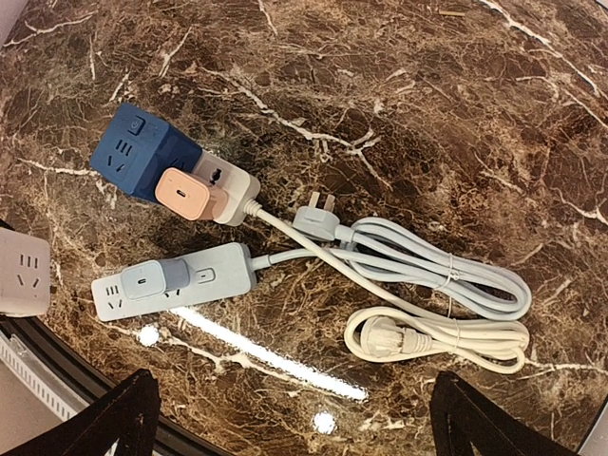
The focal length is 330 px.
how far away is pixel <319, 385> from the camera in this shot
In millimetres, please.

276 mm from the camera.

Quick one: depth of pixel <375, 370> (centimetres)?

26.9 cm from the camera.

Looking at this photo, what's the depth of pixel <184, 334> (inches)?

It's roughly 11.7 in from the lens.

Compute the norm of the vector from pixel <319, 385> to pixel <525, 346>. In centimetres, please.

The distance is about 20.0 cm.

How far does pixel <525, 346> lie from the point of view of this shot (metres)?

0.239 m from the camera.

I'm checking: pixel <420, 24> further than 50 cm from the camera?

No

